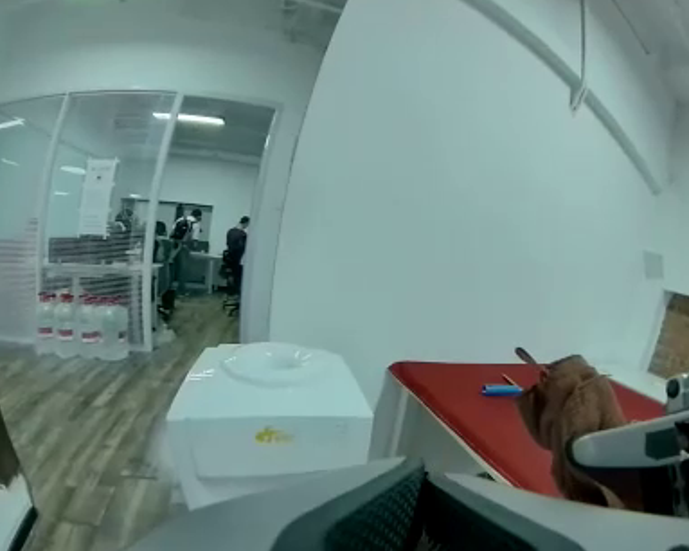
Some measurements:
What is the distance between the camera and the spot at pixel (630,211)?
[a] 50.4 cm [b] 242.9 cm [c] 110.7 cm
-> [c] 110.7 cm
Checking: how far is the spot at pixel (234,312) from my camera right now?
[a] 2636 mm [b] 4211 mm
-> [b] 4211 mm
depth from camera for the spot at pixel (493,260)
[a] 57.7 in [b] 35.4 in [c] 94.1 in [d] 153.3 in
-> [b] 35.4 in
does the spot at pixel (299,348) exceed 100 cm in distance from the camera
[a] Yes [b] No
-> [b] No
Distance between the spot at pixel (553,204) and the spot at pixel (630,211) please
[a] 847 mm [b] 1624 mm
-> [a] 847 mm
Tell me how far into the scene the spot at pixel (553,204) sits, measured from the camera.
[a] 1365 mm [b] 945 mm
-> [b] 945 mm
